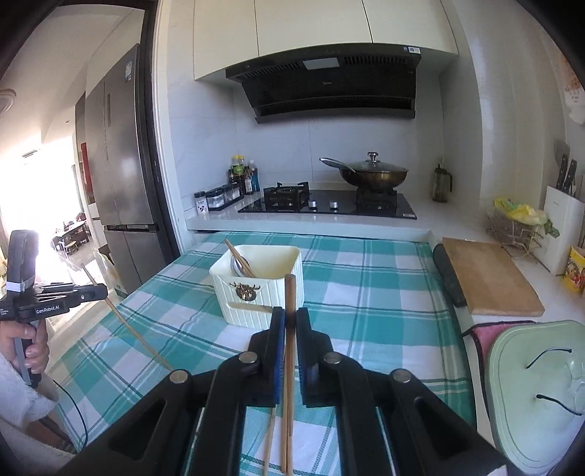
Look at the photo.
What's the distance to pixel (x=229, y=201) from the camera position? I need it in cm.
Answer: 114.1
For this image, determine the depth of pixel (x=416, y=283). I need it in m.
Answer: 0.501
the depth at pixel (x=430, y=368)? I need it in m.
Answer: 0.287
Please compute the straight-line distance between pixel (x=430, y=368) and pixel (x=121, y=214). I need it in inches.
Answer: 62.3
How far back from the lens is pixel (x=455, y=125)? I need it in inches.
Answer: 28.0
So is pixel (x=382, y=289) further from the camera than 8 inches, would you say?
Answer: Yes.
